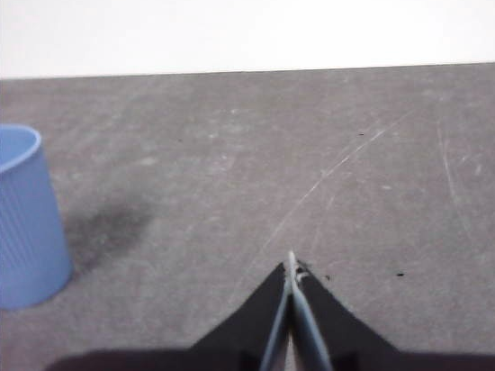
[INFO] jaw tips to the cup at (33, 258) forward along the gripper's axis: 4.3 inches
[INFO] the cup at (33, 258) lateral position vs fingertips: 6.4 inches left
